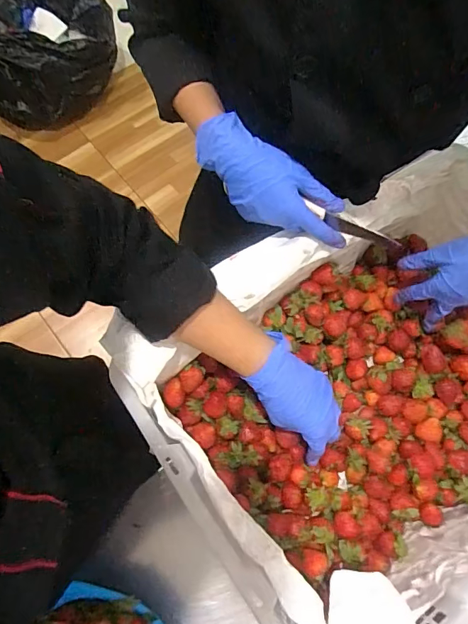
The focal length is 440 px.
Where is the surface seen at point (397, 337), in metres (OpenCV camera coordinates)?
(0.203, 0.032, 0.559)

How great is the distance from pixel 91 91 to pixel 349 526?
1508 millimetres

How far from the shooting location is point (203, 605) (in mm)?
492

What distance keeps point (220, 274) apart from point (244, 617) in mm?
377

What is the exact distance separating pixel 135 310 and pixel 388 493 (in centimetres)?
34.7

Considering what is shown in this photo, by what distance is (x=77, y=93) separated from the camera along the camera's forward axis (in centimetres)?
146.1

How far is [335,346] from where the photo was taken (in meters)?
0.552

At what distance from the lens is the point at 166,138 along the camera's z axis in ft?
5.114

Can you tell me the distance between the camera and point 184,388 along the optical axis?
1.594ft

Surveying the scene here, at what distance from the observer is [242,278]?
0.454 m

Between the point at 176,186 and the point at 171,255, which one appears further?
the point at 176,186

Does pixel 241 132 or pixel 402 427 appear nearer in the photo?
pixel 241 132

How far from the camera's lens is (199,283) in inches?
14.76

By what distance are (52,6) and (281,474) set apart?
1552mm

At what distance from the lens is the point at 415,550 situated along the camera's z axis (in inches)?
18.04

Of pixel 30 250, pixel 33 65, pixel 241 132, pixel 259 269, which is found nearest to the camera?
pixel 30 250

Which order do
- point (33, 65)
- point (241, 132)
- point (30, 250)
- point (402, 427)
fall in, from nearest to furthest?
point (30, 250) → point (241, 132) → point (402, 427) → point (33, 65)

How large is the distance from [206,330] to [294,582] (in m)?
0.220

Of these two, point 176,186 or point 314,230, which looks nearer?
point 314,230

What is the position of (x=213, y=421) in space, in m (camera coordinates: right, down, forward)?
(-0.024, 0.122, 0.490)

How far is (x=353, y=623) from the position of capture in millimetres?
375

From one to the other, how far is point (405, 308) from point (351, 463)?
20.2cm

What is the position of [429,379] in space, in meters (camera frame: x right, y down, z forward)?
(0.233, 0.080, 0.538)
